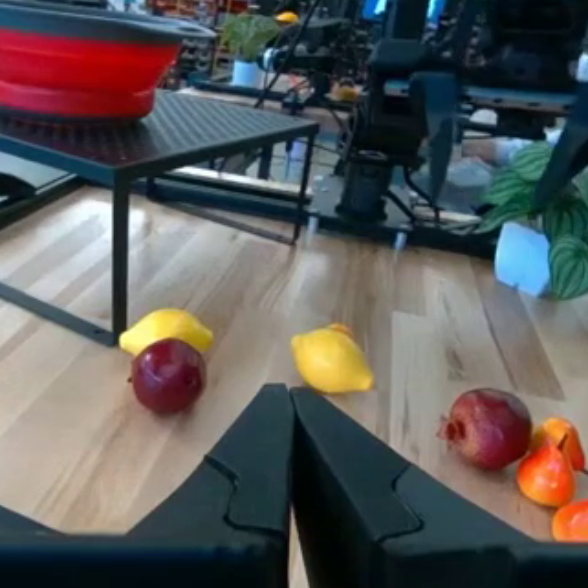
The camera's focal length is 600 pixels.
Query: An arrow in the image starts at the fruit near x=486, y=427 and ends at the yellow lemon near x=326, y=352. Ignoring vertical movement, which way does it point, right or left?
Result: Left
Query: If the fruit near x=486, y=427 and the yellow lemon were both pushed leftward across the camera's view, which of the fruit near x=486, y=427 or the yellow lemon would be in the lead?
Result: The yellow lemon
